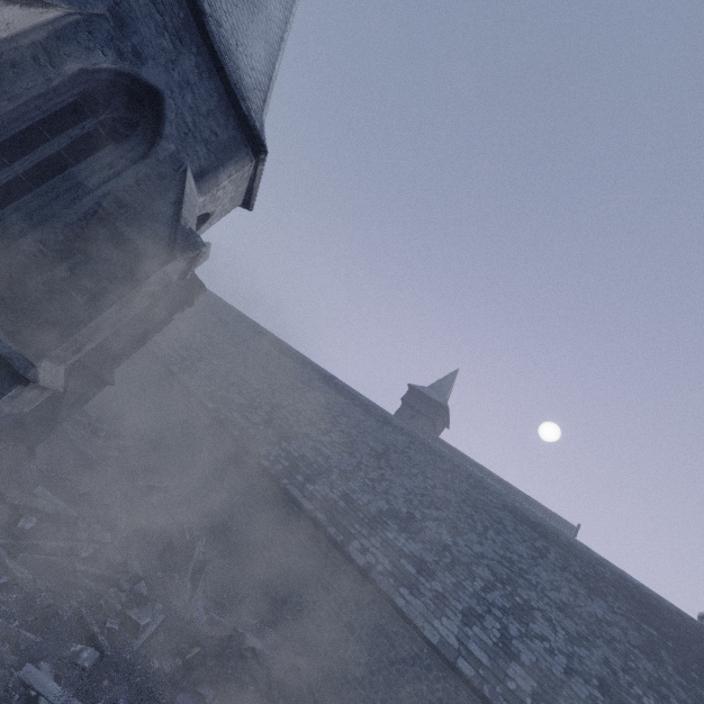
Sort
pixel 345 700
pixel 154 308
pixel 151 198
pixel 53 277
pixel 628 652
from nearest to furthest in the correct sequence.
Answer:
pixel 53 277, pixel 151 198, pixel 154 308, pixel 345 700, pixel 628 652

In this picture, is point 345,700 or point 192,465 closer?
point 345,700

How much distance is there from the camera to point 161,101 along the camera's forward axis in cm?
552

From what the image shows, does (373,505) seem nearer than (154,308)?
No

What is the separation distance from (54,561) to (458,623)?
983 cm

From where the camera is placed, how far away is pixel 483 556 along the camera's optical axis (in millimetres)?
12727

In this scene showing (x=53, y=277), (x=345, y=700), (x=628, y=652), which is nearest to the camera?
(x=53, y=277)

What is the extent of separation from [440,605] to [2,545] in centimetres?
1027

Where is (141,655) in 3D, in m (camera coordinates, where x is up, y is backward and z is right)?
(-4.72, -5.65, -3.28)

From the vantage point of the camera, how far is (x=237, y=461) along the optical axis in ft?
46.2

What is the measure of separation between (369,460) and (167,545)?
8.82 meters

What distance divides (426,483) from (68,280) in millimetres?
14486

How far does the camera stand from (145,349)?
19.4 metres

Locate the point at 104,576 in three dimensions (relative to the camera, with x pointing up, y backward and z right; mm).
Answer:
(-3785, -6115, -4177)

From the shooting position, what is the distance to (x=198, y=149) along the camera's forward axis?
246 inches

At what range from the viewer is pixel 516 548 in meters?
13.6

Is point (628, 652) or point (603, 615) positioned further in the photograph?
point (603, 615)

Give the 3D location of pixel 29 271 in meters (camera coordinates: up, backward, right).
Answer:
(1.20, -5.40, -4.83)

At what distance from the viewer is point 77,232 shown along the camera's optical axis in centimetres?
558

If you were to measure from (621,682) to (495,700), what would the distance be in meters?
4.36

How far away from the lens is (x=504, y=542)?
44.9ft

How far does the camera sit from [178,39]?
528cm

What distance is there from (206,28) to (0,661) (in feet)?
28.1
